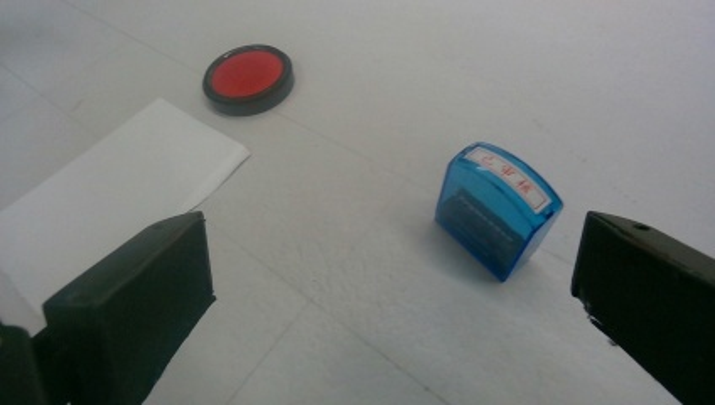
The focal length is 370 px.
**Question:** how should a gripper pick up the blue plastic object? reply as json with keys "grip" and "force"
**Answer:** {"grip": "close the jaws on two opposite sides of the plastic body", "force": "gentle but firm, so the plastic doesn't crack or slip"}

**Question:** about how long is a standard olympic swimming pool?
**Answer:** an olympic swimming pool is 50 metres long.

**Question:** Any idea how far pixel (314, 238) is from the point at pixel (496, 210)? Reply in plain English.
**Answer:** Pixel (314, 238) and the point at pixel (496, 210) are 101 mm apart.

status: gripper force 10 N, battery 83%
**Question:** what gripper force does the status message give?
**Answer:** the gripper force is 10 N.

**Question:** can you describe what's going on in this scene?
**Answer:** two dark gripper jaws reach in from the lower corners over a pale surface with faint lines. a translucent blue plastic object with a white label and red writing sits near the right jaw, while a round red pad with a dark rim and a sheet of white paper are further left.

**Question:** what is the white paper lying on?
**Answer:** the pale, flat surface

**Question:** Say the depth of pixel (211, 378). Reply in plain English.
**Answer:** The distance between the lens and pixel (211, 378) is 174 mm.

**Question:** How far does pixel (294, 90) sit from pixel (150, 83)? Reply in plain English.
**Answer:** Pixel (150, 83) and pixel (294, 90) sit about 126 mm from each other.

